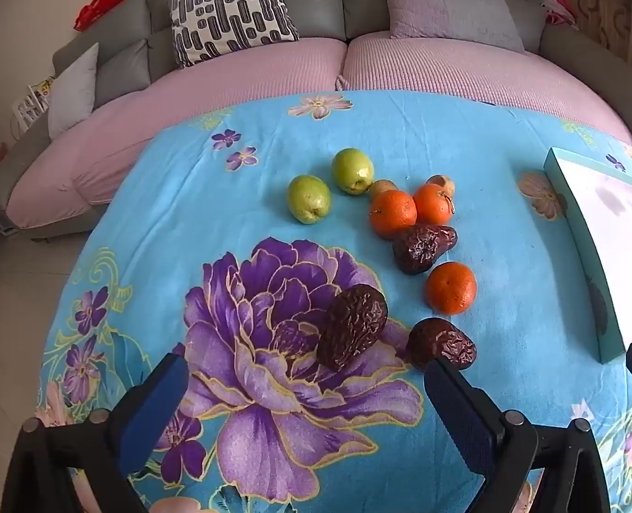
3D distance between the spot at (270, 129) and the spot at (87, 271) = 285 mm
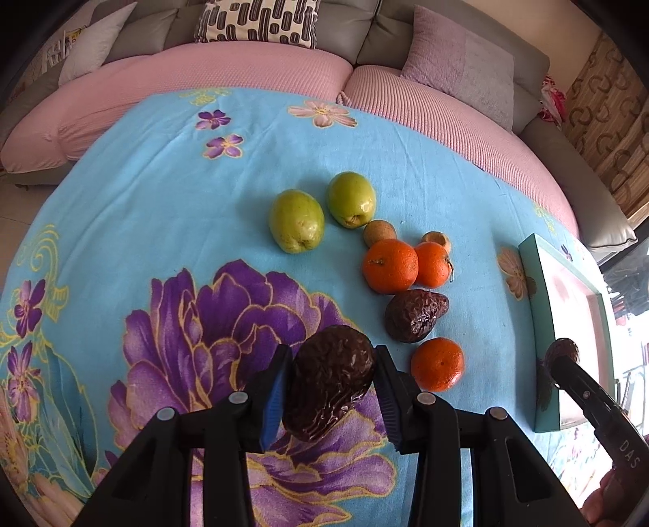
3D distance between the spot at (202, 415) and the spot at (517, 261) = 334 mm
